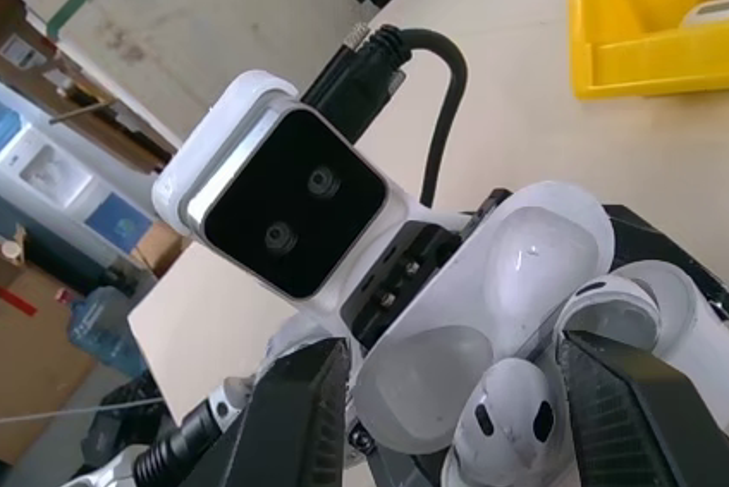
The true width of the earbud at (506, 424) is 15 millimetres.
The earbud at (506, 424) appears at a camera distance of 107 millimetres.
